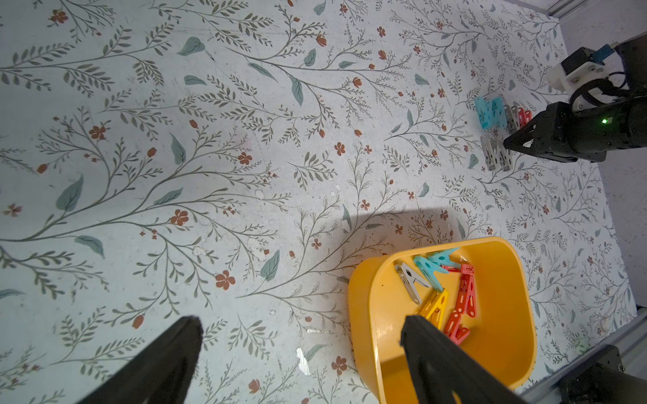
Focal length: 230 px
**Swiping the red clothespin located at column 457, row 333 toward the gripper: right or left, from the camera's view?**
Left

**If the image centre were the origin and the x-axis pointed left, would the teal clothespin located at column 425, row 265's x value be negative or positive?**
Negative

**Splitting the photo into two halves along a vertical line through the gripper, is the teal clothespin located at column 425, row 265 missing from the right or left part?**
Left

